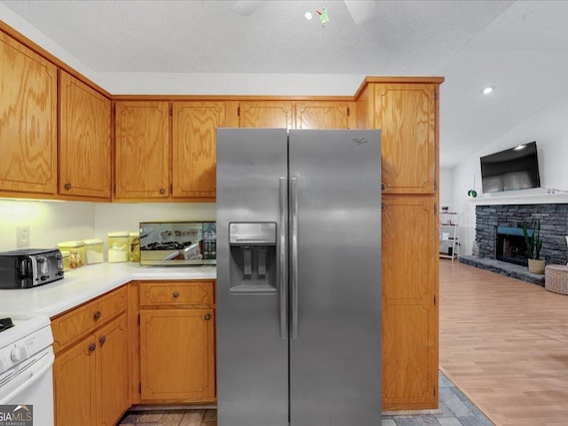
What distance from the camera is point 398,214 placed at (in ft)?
6.13

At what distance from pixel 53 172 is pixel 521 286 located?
6654mm

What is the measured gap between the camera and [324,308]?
5.44 ft

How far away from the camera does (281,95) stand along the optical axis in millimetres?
2350

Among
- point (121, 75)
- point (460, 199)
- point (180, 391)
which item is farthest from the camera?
point (460, 199)

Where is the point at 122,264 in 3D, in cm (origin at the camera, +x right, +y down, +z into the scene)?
(-129, 41, 223)

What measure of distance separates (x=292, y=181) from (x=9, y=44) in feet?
5.17

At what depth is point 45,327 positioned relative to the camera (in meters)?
1.12

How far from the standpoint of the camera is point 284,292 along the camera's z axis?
1620mm

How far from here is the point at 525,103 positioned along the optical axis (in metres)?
4.94

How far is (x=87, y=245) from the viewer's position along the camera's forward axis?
221 cm

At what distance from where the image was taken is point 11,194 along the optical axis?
55.5 inches

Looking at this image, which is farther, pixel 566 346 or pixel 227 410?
pixel 566 346

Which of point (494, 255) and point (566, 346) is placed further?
point (494, 255)

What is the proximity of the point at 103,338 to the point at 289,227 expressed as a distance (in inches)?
48.5

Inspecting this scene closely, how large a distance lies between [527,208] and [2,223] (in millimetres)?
7702

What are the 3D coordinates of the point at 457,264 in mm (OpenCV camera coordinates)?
(4413, 1313, 6918)

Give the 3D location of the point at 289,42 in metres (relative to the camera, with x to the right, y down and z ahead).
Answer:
(0.05, -1.26, 2.03)

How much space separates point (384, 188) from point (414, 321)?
931 mm

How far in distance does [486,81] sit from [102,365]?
586cm

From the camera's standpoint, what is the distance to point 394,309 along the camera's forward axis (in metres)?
1.86

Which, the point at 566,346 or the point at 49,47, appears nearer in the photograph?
the point at 49,47

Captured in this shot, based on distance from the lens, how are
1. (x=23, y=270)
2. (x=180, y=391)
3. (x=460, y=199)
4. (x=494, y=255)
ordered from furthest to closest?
1. (x=460, y=199)
2. (x=494, y=255)
3. (x=180, y=391)
4. (x=23, y=270)
